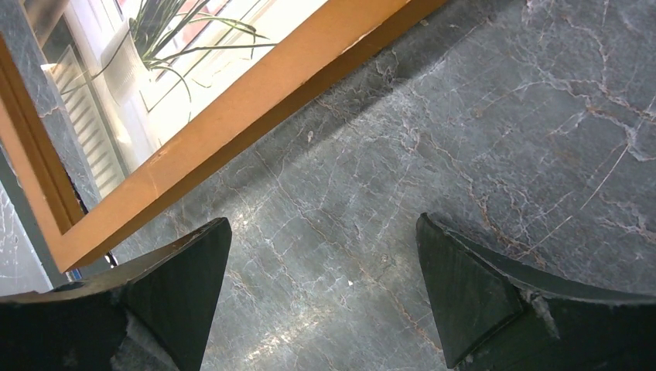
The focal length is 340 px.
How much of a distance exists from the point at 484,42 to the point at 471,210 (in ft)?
0.222

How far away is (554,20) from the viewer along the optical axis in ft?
0.390

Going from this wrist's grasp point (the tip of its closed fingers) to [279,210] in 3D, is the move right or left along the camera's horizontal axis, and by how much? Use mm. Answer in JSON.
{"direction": "left", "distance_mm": 25}

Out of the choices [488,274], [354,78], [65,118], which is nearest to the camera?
[488,274]

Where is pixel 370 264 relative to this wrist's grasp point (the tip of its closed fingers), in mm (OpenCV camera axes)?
(24, 23, 20)

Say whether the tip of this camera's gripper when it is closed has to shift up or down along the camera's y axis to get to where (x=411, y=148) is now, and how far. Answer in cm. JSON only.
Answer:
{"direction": "up", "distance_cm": 3.4}

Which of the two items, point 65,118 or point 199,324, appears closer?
point 199,324

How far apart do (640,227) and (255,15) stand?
0.624 ft

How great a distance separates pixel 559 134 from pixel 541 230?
3.8cm

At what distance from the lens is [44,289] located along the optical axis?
0.363 meters

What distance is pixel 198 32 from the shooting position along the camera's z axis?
19.7cm

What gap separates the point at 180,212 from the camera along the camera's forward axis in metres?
0.236

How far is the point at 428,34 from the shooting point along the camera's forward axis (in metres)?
0.140

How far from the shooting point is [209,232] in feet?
0.398

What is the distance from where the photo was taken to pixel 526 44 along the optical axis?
0.407 ft

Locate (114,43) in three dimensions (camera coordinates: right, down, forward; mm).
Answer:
(-153, -104, 239)

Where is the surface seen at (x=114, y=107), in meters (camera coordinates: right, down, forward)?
(-0.162, -0.061, 0.254)

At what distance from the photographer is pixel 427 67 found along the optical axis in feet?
0.466

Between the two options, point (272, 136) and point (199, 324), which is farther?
point (272, 136)

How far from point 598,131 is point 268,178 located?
0.494 feet

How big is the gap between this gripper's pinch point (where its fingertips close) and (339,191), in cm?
2.8

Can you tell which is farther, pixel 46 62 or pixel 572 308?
pixel 46 62

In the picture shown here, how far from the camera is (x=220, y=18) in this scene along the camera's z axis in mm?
187

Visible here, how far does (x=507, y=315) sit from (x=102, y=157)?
1.004 feet

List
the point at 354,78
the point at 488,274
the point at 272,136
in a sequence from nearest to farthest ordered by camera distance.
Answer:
the point at 488,274, the point at 354,78, the point at 272,136

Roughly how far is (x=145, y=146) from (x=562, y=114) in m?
0.248

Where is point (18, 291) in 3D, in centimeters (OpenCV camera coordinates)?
(-37.0, 12.5, 39.9)
